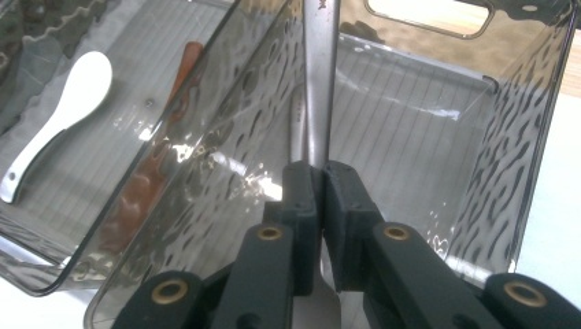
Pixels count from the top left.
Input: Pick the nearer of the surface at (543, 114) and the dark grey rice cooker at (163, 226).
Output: I can't spot any dark grey rice cooker.
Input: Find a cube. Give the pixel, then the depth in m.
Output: I'd need a view that shows the cube, and this one doesn't.
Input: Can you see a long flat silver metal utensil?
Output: Yes.
